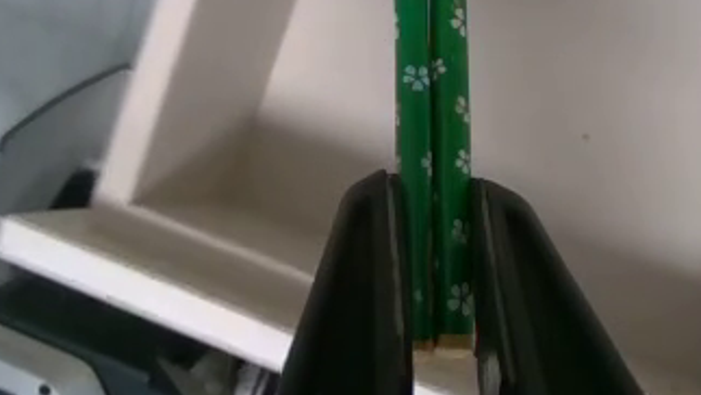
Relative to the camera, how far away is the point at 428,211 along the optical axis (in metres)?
0.131

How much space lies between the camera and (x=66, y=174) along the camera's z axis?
637 millimetres

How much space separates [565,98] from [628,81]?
1.56 inches

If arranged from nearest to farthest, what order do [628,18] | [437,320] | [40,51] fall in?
[437,320]
[628,18]
[40,51]

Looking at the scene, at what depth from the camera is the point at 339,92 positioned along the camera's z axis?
1.533 ft

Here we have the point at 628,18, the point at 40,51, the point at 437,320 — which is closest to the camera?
the point at 437,320

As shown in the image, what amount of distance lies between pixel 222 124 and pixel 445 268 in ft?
1.042

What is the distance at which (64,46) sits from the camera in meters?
0.912

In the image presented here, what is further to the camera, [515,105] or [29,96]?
[29,96]

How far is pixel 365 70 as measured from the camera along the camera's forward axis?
18.29 inches

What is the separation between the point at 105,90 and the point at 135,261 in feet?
1.238

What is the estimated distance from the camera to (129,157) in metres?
0.339

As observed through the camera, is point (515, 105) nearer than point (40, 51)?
Yes

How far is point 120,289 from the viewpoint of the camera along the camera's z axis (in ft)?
0.964

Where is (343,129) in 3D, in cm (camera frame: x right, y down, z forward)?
(-0.4, -4.4, 46.7)

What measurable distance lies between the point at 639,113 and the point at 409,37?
33.4 cm

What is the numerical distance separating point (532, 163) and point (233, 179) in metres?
0.193

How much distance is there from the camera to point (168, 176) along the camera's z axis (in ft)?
1.226

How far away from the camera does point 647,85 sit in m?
0.433

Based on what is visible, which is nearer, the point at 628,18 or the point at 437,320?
the point at 437,320

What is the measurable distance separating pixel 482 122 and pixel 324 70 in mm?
109

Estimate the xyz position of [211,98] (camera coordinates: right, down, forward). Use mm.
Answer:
(-76, -54, 398)

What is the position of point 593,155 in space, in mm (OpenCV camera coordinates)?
(152, -26, 437)
